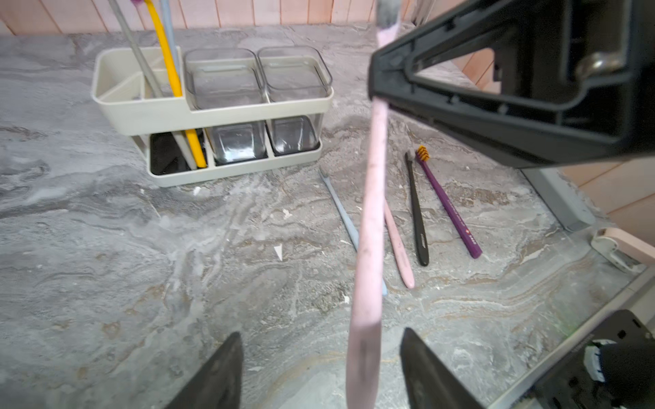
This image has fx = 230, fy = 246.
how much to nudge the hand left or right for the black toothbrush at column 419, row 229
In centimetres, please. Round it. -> I'd say 13 centimetres right.
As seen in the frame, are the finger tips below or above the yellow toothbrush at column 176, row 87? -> In the frame, the finger tips are below the yellow toothbrush at column 176, row 87.
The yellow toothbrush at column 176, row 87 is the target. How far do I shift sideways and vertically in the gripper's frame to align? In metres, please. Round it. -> Move the gripper 0.14 metres left and 0.09 metres up.
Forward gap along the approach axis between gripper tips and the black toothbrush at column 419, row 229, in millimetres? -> 204 millimetres forward.
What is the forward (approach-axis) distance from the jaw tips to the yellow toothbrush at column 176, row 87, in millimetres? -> Approximately 177 millimetres.
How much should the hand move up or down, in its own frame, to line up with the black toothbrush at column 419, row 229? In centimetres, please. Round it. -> The gripper's vertical error to the black toothbrush at column 419, row 229, expressed in its own frame, is 8 centimetres down.
